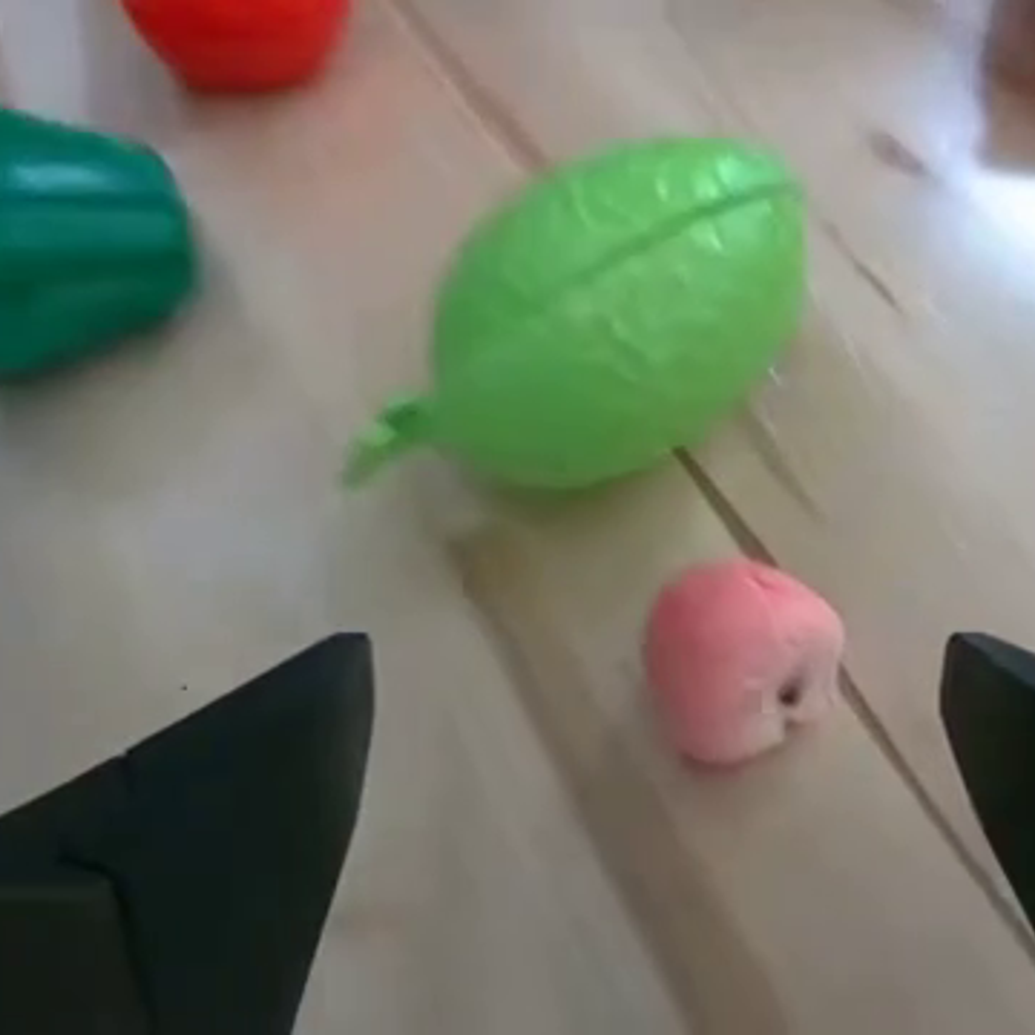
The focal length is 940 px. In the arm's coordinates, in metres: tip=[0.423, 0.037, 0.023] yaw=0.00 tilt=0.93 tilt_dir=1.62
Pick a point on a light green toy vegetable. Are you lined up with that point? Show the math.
Light green toy vegetable: pixel (622, 288)
Spot straight below the gripper: (685, 727)
Error right in the image ≈ -0.006 m
Error up in the image ≈ 0.053 m
Image right, in the arm's axes = (cos(yaw), sin(yaw)) = (cos(0.00), sin(0.00)) = (1.000, 0.000)
Image up, in the arm's axes = (-sin(yaw), cos(yaw)) = (0.000, 1.000)
Move = error right × image right + error up × image up = -0.006 × (1.000, 0.000) + 0.053 × (0.000, 1.000) = (-0.006, 0.053) m
Goal = tip + move = (0.423, 0.037) + (-0.006, 0.053) = (0.417, 0.090) m
Length of the move = √((-0.006)² + 0.053²) = 0.053 m
Lined up (within 0.02 m)? 0.053 ≥ 0.02, so no
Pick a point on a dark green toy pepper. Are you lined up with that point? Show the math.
Dark green toy pepper: pixel (21, 242)
Spot straight below the gripper: (685, 727)
Error right in the image ≈ -0.106 m
Error up in the image ≈ 0.078 m
Image right, in the arm's axes = (cos(yaw), sin(yaw)) = (cos(0.00), sin(0.00)) = (1.000, 0.000)
Image up, in the arm's axes = (-sin(yaw), cos(yaw)) = (0.000, 1.000)
Move = error right × image right + error up × image up = -0.106 × (1.000, 0.000) + 0.078 × (0.000, 1.000) = (-0.106, 0.078) m
Goal = tip + move = (0.423, 0.037) + (-0.106, 0.078) = (0.317, 0.115) m
Length of the move = √((-0.106)² + 0.078²) = 0.132 m
Lined up (within 0.02 m)? 0.132 ≥ 0.02, so no
